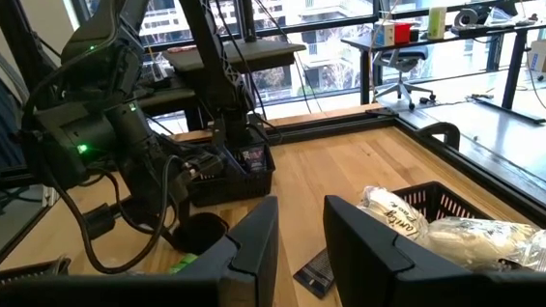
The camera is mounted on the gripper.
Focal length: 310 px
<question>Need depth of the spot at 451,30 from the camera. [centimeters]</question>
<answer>224.0 centimeters.</answer>
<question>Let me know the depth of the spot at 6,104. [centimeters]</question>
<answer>258.8 centimeters.</answer>
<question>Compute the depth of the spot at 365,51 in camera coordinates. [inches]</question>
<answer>92.4 inches.</answer>
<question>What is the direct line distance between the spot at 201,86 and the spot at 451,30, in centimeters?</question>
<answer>207.4 centimeters.</answer>
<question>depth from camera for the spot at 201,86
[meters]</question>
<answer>1.009 meters.</answer>
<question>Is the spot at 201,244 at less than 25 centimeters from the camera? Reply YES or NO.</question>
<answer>NO.</answer>
